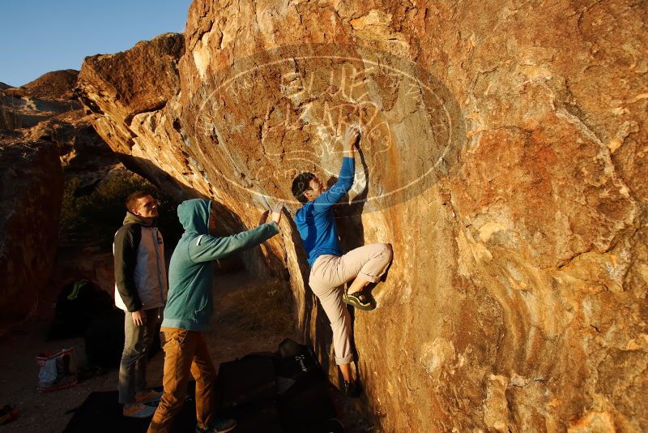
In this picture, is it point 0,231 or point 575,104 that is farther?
point 0,231

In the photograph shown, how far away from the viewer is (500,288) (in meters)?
2.01

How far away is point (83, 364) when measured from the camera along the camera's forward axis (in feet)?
15.3

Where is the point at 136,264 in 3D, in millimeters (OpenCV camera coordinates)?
(-1427, 367, 3283)

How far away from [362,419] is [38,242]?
5273 mm

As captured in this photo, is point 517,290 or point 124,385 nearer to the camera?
point 517,290

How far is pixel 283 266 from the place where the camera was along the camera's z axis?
18.5ft

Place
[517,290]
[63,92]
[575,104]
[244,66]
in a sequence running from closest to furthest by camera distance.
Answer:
1. [575,104]
2. [517,290]
3. [244,66]
4. [63,92]

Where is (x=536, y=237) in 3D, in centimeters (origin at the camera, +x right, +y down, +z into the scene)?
(86, 9, 174)

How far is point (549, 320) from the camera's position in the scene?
179cm

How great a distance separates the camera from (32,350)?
16.8 feet

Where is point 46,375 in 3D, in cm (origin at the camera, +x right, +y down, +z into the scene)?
(-269, 153, 418)

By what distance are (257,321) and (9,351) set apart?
292cm

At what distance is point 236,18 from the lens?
343 centimetres

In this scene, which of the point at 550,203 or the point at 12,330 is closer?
the point at 550,203

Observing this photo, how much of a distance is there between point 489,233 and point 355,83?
1.41 meters

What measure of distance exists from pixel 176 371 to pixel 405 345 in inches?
56.9

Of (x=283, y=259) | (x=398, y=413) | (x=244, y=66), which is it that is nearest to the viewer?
(x=398, y=413)

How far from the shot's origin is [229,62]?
3467mm

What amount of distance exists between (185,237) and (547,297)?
84.1 inches

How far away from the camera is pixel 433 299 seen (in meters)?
2.40

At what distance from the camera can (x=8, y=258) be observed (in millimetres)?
5348

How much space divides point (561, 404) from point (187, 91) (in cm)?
403
